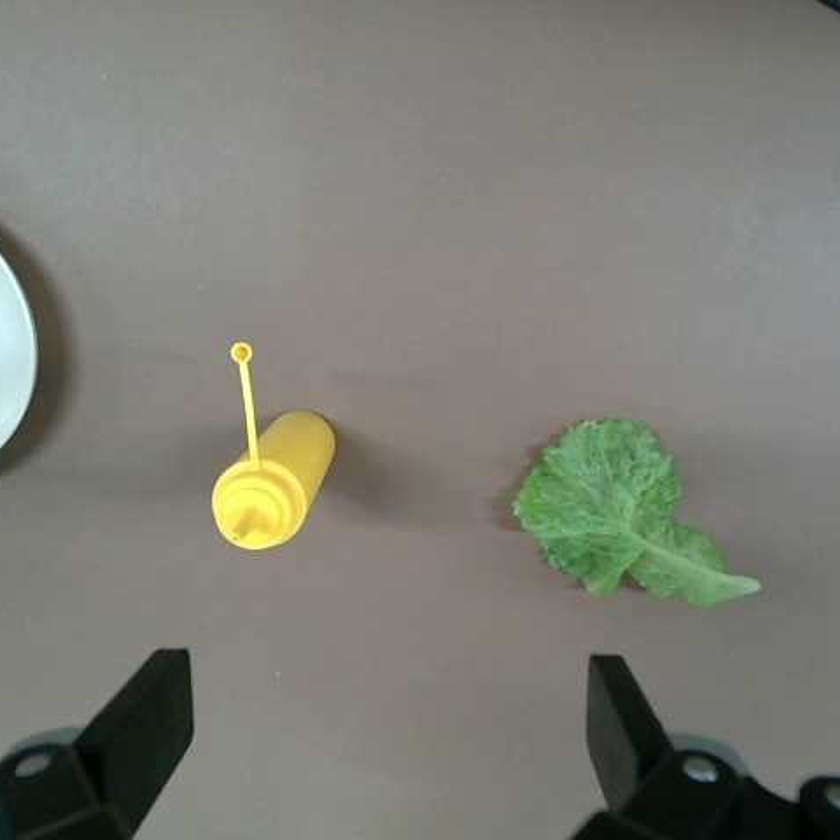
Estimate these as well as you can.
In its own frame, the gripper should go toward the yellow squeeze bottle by 7 centimetres left and 1 centimetre up.
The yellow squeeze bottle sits 33 centimetres from the camera.
